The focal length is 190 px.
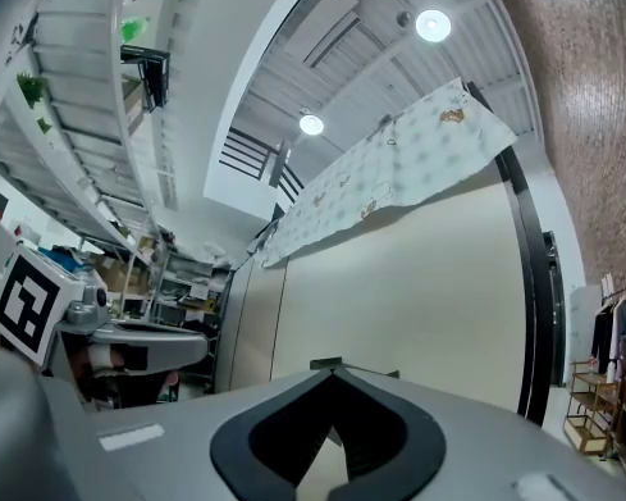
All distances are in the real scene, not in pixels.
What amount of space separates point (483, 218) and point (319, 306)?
1.669ft

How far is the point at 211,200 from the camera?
2720 millimetres

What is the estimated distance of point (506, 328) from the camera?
0.185m

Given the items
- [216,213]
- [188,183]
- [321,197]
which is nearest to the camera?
[321,197]

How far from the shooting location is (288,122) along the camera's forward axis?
177.79 inches

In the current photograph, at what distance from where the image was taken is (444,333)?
0.264 meters

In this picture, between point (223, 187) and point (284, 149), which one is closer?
point (223, 187)

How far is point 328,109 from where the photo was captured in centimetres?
417.9

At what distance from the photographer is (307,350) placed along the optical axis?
58.7cm

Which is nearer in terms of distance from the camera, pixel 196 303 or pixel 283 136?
pixel 196 303

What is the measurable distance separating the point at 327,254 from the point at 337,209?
0.161 metres

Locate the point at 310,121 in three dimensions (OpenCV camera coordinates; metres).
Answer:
(-0.101, -2.969, 4.082)

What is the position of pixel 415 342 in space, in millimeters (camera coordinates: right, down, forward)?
(190, 170, 304)

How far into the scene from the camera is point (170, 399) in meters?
1.153

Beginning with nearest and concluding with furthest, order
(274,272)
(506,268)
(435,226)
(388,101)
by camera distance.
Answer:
(506,268) < (435,226) < (274,272) < (388,101)

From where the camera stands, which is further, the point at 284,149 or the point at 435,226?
the point at 284,149

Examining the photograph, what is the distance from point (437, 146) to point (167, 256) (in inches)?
155.09

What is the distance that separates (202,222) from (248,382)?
3.099 metres

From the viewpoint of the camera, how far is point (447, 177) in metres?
0.337

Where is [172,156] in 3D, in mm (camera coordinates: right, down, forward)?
(-1740, -1184, 2049)

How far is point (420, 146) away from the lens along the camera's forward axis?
437 millimetres

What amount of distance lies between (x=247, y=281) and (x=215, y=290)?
197.8 cm

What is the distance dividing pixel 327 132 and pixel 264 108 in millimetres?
1671
